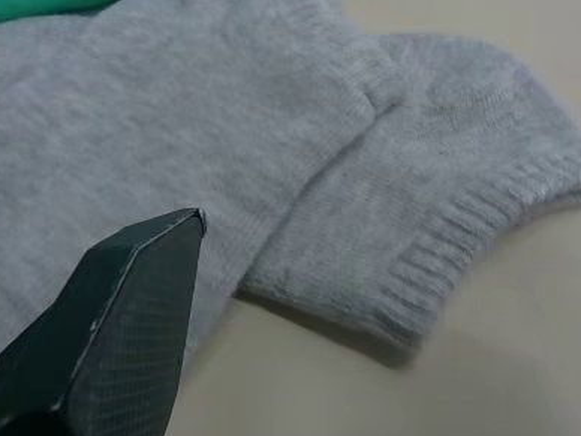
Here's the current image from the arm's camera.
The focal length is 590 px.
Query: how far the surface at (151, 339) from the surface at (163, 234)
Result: 1.4 centimeters
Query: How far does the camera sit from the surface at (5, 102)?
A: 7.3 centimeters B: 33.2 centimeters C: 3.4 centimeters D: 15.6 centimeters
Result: D
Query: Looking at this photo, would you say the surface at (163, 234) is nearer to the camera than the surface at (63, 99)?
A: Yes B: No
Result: A
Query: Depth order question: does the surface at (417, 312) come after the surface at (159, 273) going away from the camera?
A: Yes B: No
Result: A
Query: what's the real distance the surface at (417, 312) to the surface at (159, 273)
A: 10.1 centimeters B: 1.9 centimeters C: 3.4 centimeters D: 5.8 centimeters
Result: D
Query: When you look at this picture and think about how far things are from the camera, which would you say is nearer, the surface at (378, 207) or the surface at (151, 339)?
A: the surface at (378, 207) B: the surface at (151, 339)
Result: B
